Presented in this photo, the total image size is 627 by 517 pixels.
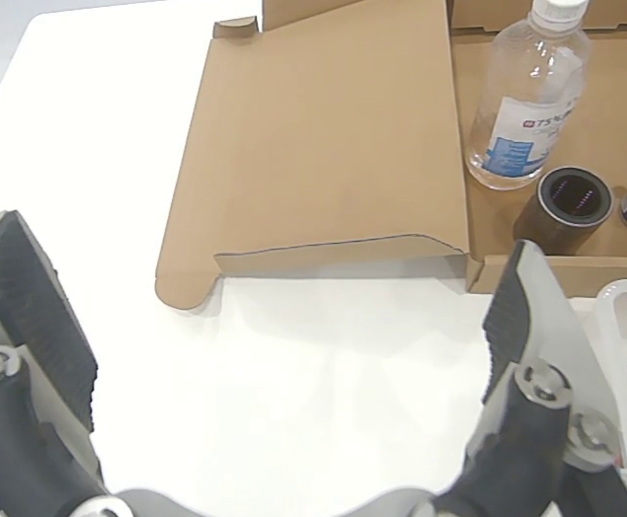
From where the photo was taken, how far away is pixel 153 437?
377mm

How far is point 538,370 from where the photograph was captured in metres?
0.09

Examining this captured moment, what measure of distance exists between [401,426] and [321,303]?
112 mm

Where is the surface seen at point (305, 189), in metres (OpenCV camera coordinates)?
(-0.007, -0.060, 0.414)

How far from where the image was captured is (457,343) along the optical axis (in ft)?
1.26

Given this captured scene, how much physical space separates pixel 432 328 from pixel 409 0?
32.2 centimetres

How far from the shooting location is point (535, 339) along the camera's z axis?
0.327ft

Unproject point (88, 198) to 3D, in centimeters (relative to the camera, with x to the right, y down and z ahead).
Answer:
(-23.6, -6.2, 47.4)

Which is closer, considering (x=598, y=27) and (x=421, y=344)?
(x=421, y=344)

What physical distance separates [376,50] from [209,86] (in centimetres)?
18.8

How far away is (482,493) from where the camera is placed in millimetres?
73

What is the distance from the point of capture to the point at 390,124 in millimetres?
410

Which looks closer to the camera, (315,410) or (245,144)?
(315,410)

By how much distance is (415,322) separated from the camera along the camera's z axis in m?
0.40

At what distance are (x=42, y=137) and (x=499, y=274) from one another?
1.646ft

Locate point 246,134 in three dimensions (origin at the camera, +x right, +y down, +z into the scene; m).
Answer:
(-0.067, -0.125, 0.467)

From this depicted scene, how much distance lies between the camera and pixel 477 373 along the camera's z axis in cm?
37.6

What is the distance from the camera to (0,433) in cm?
7.2

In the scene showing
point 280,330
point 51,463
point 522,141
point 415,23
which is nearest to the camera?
point 51,463

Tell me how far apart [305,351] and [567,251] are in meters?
0.22

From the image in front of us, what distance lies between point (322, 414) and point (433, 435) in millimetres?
82

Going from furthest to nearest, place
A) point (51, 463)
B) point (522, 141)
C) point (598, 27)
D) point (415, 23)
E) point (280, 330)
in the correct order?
point (598, 27) → point (415, 23) → point (280, 330) → point (522, 141) → point (51, 463)

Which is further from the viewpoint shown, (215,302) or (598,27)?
(598,27)
